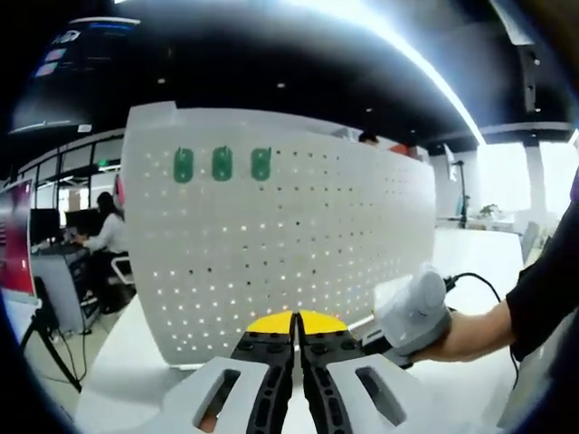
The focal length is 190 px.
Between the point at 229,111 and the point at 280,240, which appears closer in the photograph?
the point at 280,240

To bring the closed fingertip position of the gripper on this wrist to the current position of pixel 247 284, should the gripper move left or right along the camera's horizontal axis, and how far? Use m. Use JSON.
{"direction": "left", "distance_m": 0.061}

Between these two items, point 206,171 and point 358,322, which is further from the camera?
point 358,322

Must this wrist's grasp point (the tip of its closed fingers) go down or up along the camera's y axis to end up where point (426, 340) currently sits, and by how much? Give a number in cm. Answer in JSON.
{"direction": "down", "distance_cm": 6.1}

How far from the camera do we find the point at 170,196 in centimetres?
20.4

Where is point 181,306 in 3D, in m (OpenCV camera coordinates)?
(-0.154, 0.117, 0.214)

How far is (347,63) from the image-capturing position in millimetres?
1765

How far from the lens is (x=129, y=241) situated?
0.181 metres

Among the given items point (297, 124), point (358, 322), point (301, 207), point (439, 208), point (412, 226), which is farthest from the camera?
point (439, 208)

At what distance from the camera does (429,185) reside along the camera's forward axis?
0.447m

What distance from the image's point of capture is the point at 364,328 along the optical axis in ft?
1.107

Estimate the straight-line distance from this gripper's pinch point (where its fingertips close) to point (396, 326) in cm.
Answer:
10.1

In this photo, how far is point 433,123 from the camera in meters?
2.898

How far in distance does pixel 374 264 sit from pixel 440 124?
4.538 metres

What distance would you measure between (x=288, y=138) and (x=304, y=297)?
0.806 feet

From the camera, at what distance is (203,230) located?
224mm

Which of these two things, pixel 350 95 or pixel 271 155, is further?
pixel 350 95

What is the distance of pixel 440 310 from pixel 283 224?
0.221m

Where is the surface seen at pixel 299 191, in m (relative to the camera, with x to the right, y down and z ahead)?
(0.010, -0.044, 0.277)

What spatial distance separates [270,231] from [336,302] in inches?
7.27

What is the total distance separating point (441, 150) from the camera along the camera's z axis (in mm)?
3840

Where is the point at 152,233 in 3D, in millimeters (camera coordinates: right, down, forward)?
(-178, 16, 196)

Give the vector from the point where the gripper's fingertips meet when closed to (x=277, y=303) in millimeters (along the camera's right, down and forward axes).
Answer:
(-22, 75, 150)

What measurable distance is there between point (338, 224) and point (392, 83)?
3025 mm

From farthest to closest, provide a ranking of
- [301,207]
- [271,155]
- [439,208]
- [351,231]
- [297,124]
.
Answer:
[439,208] > [297,124] > [351,231] > [301,207] > [271,155]

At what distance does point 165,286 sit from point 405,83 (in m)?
3.368

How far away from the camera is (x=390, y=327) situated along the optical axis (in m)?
0.135
